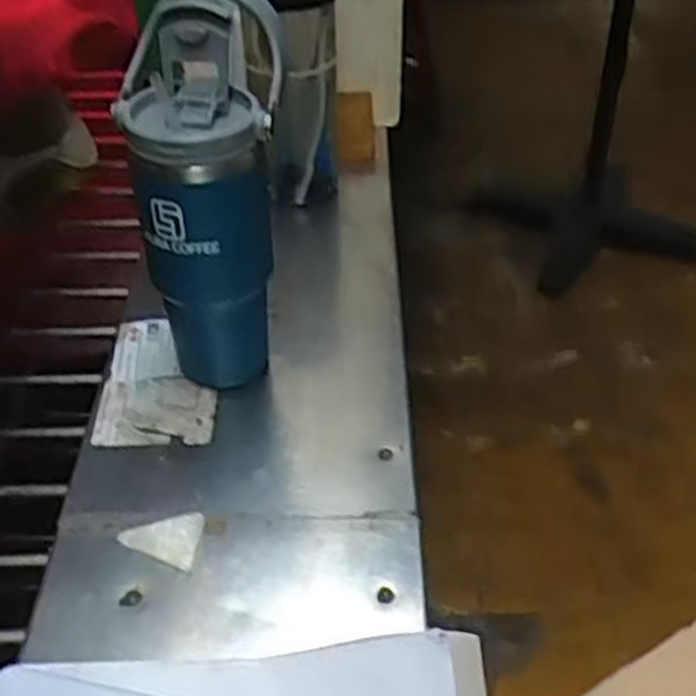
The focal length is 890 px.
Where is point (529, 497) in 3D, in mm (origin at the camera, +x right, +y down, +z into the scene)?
(328, 269, 1597)

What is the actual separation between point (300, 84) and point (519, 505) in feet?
3.192

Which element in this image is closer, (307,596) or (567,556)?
(307,596)

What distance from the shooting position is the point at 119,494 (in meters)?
0.606

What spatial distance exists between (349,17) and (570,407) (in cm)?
104.1

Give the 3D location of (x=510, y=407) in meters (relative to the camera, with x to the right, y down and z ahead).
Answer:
(0.324, 0.119, 1.776)

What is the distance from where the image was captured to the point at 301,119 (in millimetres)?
861

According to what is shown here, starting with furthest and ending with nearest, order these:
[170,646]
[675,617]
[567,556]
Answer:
[567,556]
[675,617]
[170,646]

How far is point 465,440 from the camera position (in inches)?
66.77

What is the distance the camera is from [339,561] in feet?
1.839

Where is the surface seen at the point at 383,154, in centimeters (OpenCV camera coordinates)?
(4.0, -21.4, 100.3)

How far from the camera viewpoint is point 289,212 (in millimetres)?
907

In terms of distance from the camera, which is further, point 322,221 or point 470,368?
point 470,368

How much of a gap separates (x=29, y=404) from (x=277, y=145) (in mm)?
422

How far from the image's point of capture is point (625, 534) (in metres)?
1.523

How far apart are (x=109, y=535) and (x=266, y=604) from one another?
120mm

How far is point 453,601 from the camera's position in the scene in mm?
1513

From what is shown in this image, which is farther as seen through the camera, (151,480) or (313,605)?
(151,480)

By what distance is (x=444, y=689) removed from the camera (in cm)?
44.8

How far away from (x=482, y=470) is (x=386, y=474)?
3.466ft

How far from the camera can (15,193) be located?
37.04 inches

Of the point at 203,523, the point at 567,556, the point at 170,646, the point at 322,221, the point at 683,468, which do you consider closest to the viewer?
the point at 170,646

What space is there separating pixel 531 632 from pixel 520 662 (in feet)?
0.150
